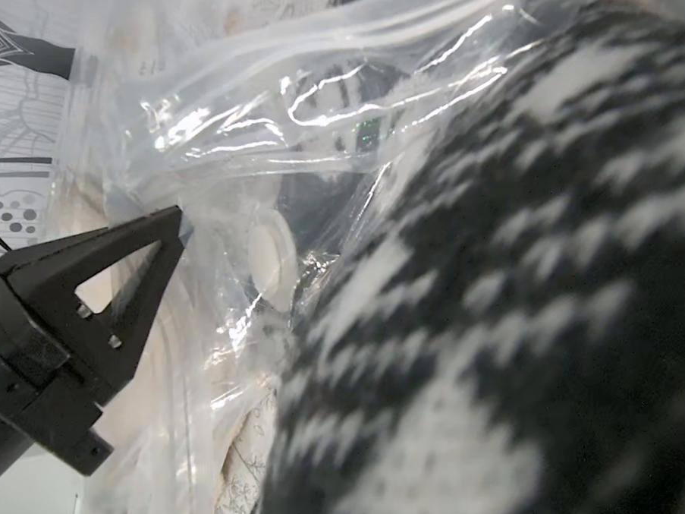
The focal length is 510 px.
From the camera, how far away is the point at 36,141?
660 millimetres

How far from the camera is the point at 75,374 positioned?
220 mm

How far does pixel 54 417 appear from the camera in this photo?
205 mm

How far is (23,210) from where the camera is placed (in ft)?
2.21

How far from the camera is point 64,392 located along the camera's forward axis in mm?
207
